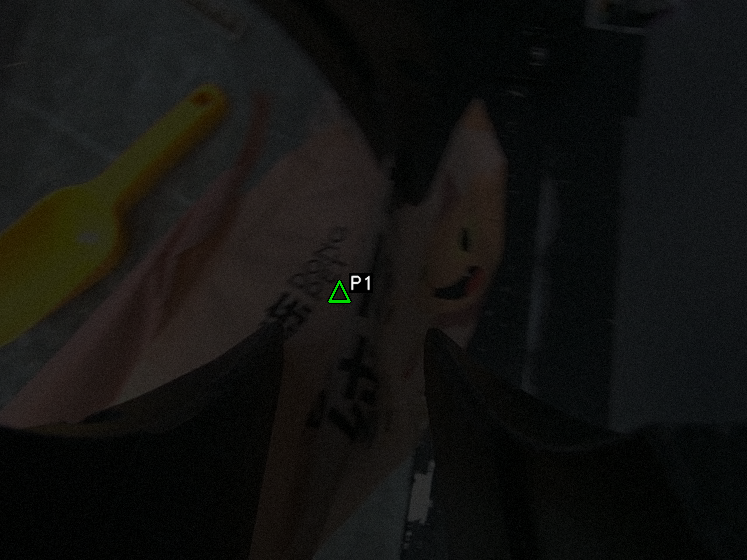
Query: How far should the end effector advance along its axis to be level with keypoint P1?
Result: 0.019m.
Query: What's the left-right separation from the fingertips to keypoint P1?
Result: Left: 0.006m.
